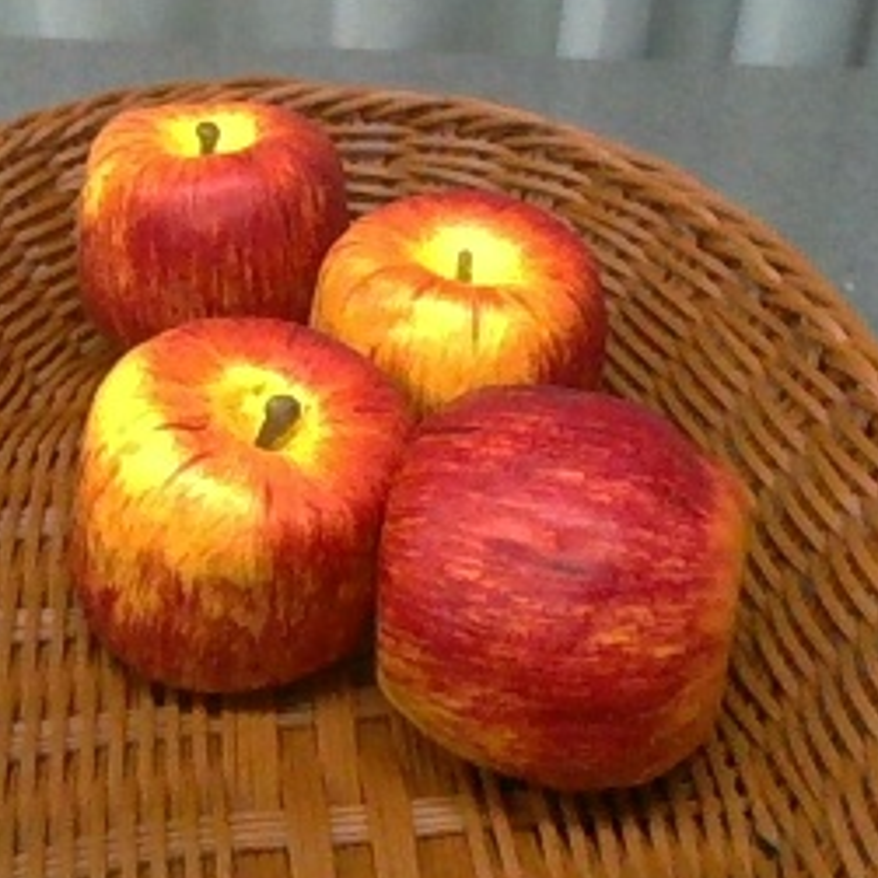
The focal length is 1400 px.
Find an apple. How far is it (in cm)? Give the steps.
Position in the image: (561, 550)
Endpoints: (528, 776), (587, 392)
Span in pixels = √((587 − 528)² + (776 − 392)²) = 389 px
Actual span ≈ 6.7 cm
Depth = focal length × actual span ÷ span in pixels = 1400 × 6.7 ÷ 389 = 24.1 cm
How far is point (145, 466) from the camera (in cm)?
25.1
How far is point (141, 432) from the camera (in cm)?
25.6
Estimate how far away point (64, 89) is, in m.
0.586
